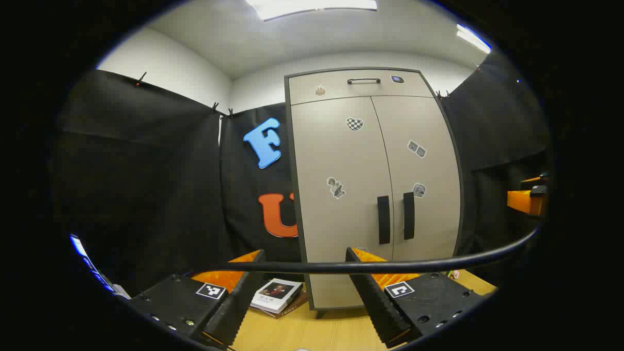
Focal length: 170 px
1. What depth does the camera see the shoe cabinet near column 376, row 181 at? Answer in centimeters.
41.1 cm
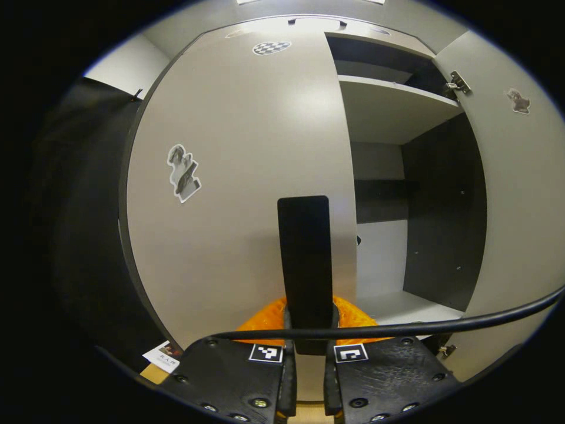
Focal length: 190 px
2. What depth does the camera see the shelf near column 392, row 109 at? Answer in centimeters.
23.9 cm
